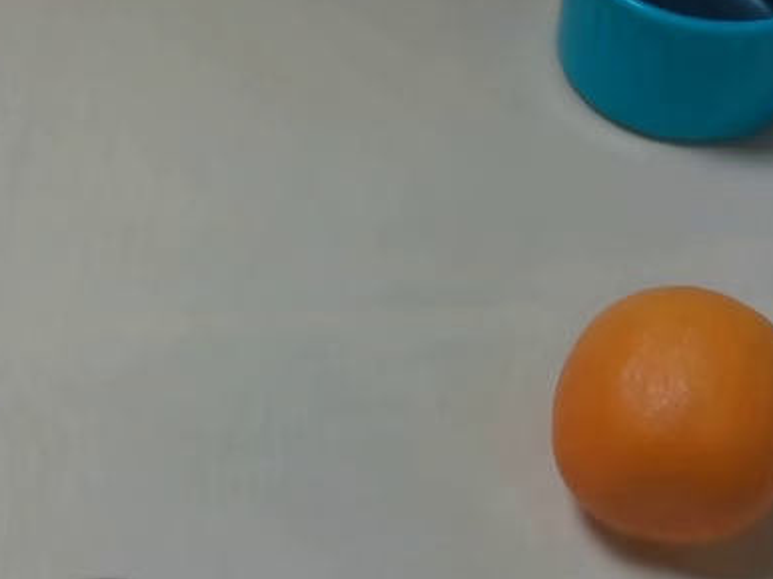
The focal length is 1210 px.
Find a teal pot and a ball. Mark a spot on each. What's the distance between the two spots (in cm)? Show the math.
Teal pot: at (710, 0), depth: about 50.3 cm
Ball: at (676, 412), depth: about 34.4 cm
Gap across the image: about 16.8 cm
Depth gap = 50.3 - 34.4 = 15.9 cm
Distance = sqrt(gap across the image^2 + depth gap^2) = sqrt(16.8^2 + 15.9^2) = 23.1 cm
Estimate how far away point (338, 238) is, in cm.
45.6
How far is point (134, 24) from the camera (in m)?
0.515
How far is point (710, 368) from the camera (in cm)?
34.6
